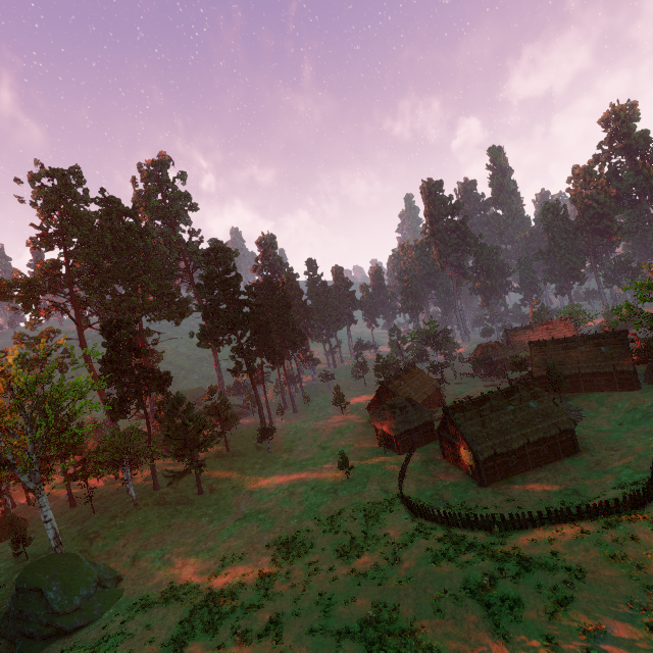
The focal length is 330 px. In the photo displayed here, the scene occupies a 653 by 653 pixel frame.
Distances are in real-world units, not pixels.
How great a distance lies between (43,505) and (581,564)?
44.7m

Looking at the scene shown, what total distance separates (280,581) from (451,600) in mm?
13937

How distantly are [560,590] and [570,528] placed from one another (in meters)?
5.62

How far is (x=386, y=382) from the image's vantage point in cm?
5516

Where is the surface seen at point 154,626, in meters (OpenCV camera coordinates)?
(-12.98, 22.69, 24.66)

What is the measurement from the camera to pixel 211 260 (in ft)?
194

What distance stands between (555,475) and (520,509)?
677cm

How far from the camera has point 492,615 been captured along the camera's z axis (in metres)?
18.5

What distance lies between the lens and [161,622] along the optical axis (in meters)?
24.9

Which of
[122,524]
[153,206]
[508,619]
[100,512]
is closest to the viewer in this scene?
[508,619]

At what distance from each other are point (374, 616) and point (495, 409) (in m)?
25.1

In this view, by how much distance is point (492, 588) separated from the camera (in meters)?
19.7

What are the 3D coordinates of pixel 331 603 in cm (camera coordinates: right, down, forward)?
(33, 1973, 2325)

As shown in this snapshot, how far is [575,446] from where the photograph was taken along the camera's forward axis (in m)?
36.3

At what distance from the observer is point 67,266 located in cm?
5706

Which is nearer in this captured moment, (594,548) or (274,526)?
(594,548)

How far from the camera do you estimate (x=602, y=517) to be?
22766 millimetres

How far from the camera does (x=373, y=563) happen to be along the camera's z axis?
25.8m

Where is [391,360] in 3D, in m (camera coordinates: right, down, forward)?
(15.66, 8.26, 78.94)

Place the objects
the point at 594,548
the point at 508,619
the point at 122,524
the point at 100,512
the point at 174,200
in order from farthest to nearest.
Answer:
the point at 174,200, the point at 100,512, the point at 122,524, the point at 594,548, the point at 508,619

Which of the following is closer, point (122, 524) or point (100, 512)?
point (122, 524)

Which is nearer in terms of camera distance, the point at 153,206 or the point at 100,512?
the point at 100,512

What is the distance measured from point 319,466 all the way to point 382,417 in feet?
36.6
